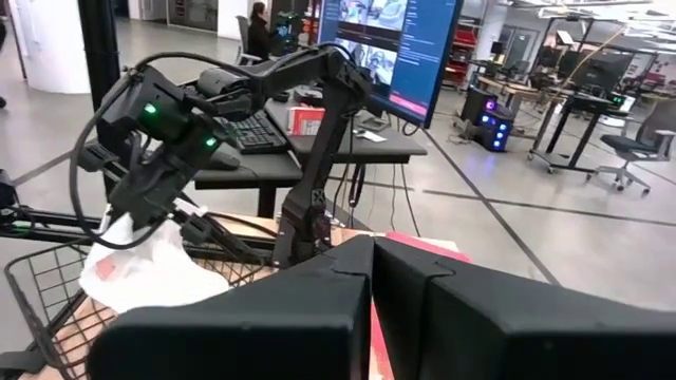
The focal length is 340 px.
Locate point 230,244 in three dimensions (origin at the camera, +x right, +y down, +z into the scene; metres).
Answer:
(-0.218, 0.105, 0.705)

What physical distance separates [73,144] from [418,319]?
3693 millimetres

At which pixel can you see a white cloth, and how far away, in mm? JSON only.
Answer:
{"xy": [143, 263], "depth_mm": 459}

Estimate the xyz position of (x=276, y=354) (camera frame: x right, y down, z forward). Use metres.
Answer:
(-0.006, 0.016, 0.035)

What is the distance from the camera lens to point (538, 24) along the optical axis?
4.81 m

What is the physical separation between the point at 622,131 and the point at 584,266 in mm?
3192

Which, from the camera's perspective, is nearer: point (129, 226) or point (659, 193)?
point (129, 226)

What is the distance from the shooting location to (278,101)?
137.6 cm

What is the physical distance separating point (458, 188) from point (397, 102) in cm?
281.3

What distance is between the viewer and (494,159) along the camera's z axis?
4639mm

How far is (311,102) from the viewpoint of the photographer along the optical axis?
1186mm

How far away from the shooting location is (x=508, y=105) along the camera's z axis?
16.741 ft

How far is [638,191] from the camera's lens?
175.42 inches

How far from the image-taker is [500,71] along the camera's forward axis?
511.0 centimetres

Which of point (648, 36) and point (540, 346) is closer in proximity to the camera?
point (540, 346)

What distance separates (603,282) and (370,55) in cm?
262.1

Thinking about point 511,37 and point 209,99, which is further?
point 511,37

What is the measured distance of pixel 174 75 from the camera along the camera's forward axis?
433.0 cm
